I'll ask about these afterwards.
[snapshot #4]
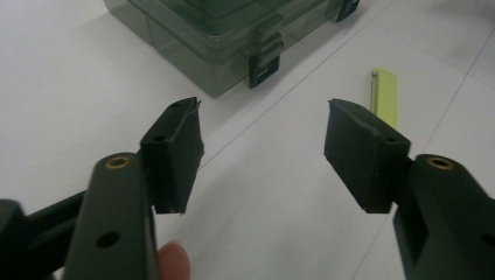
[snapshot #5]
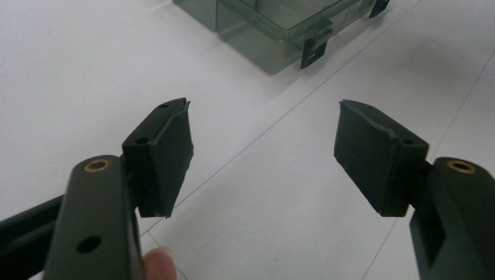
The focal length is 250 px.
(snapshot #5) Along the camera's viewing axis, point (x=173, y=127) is 9.0 cm out.
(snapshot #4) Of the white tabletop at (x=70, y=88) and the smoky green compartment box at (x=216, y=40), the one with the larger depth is the white tabletop.
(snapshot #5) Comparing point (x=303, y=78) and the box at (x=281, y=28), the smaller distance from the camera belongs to the box at (x=281, y=28).
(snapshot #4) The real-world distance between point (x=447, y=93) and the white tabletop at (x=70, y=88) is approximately 27.1 cm.
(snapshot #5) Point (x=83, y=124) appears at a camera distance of 15.2 cm.
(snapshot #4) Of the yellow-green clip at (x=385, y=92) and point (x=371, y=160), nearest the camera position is point (x=371, y=160).
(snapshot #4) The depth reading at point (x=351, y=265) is 12.3 cm.
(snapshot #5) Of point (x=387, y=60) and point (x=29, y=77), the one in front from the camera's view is point (x=29, y=77).
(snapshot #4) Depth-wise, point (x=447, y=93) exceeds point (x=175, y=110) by 9.6 cm.
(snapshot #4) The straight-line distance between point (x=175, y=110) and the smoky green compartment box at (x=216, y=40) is 4.9 cm.
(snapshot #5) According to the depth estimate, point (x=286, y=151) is 16.1 cm from the camera.
